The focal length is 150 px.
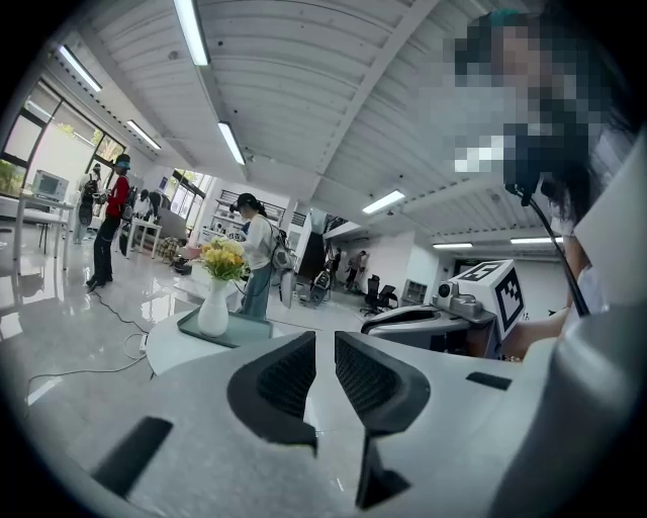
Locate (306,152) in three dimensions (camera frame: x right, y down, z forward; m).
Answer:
(-0.300, -1.922, 2.444)

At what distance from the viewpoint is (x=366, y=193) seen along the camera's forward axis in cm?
332.2

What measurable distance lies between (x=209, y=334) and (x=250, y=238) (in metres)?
0.993

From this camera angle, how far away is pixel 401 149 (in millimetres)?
1757

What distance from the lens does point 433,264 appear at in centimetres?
439.4

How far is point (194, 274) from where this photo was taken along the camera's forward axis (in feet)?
4.346

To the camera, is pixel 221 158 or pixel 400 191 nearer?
pixel 400 191

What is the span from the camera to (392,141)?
5.505ft

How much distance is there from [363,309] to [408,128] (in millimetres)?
4154

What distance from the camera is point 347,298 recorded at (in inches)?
186.15

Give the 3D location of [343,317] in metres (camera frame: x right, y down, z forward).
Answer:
(0.453, 1.358, 3.333)

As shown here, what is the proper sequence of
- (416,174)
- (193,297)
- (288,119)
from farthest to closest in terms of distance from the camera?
(416,174) > (288,119) > (193,297)

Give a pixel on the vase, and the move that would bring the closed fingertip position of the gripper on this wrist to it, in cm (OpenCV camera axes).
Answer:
(213, 309), offset (-35.9, 11.1, 30.5)

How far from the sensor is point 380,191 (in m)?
3.053

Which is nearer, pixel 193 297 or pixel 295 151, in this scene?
pixel 193 297

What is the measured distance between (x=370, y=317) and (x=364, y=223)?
2.798m

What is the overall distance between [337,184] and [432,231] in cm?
309.1

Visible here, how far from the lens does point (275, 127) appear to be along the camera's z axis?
1946 millimetres
